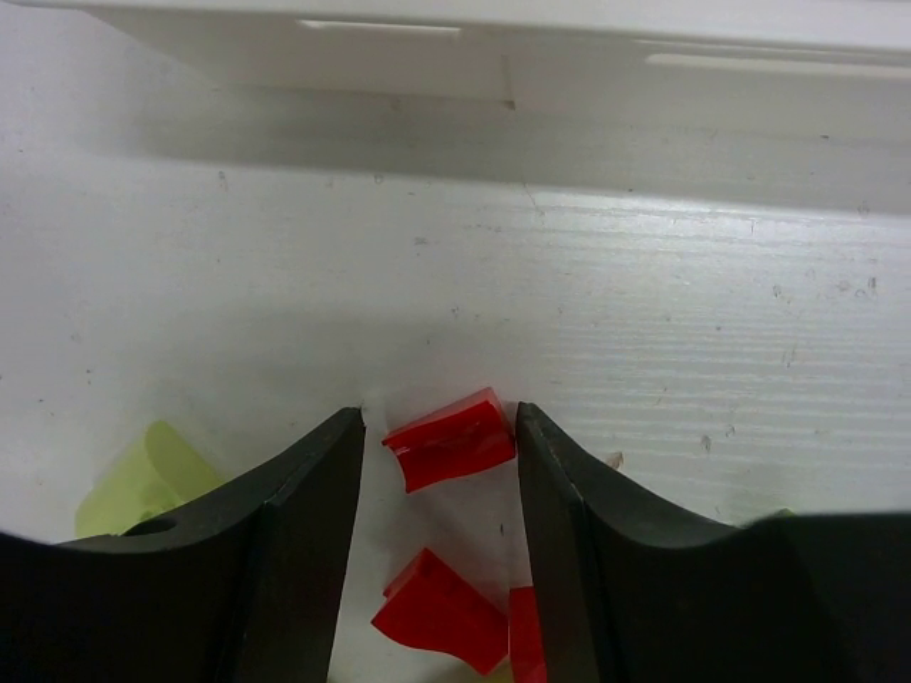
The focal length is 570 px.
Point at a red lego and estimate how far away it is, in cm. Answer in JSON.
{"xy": [449, 440], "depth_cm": 14.6}
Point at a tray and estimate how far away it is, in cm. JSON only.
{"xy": [570, 41], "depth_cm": 8.9}
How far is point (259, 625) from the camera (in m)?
0.073
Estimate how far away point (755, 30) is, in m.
0.081
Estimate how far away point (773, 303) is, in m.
0.144
